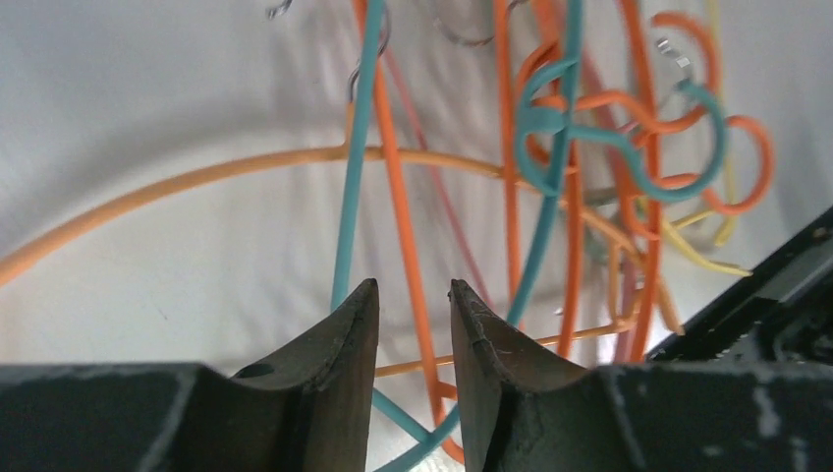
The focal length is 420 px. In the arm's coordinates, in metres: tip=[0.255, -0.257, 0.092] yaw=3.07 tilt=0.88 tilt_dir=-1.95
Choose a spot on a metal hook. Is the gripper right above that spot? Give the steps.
Metal hook: pixel (386, 22)
Going straight down, the gripper lands at: (362, 262)
Offset right in the image: about 0.013 m
Offset up in the image: about 0.125 m
Image right, in the arm's axes = (cos(yaw), sin(yaw)) = (cos(3.07), sin(3.07)) = (-0.997, 0.072)
Image up, in the arm's axes = (-sin(yaw), cos(yaw)) = (-0.072, -0.997)
Move = offset right * image right + offset up * image up = 0.013 * (-0.997, 0.072) + 0.125 * (-0.072, -0.997) = (-0.022, -0.124) m
New position = tip + move = (0.255, -0.257) + (-0.022, -0.124) = (0.233, -0.381) m
Length of the move = sqrt((-0.022)^2 + (-0.124)^2) = 0.126 m
Lined up (within 0.02 m)? 0.126 >= 0.02, so no
